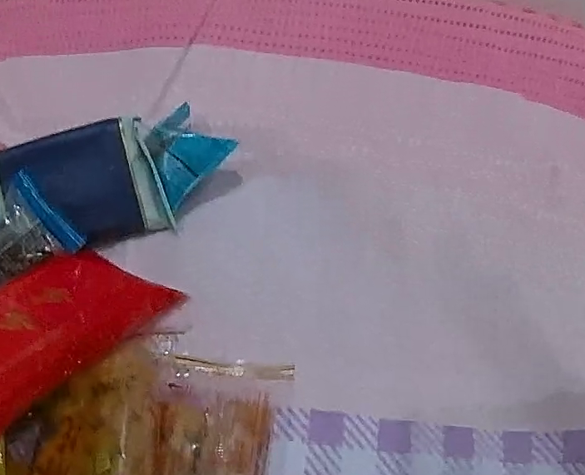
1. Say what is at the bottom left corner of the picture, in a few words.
Clear packets with yellow-brown contents
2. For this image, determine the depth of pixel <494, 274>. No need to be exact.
The estimated depth of pixel <494, 274> from the camera is 216mm.
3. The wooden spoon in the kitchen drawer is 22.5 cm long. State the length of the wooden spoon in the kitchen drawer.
22.5 cm
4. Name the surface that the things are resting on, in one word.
Cloth
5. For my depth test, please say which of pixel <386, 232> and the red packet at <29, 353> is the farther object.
Of pixel <386, 232> and the red packet at <29, 353>, the more remote from the camera is pixel <386, 232>.
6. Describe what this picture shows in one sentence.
Several packets, including a red one and clear ones with food-like contents, lie beside a dark blue item with a bright blue piece sticking out, on a pale cloth with a pink border and a purple checked edge.
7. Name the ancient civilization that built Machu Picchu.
Machu Picchu was built by the Inca civilization.
